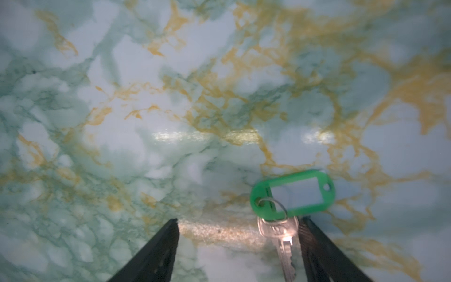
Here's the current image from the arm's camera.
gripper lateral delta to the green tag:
Right: 39 mm
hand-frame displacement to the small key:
Right: 28 mm; down: 7 mm; forward: 2 mm
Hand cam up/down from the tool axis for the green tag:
Up
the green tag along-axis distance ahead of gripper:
7 mm
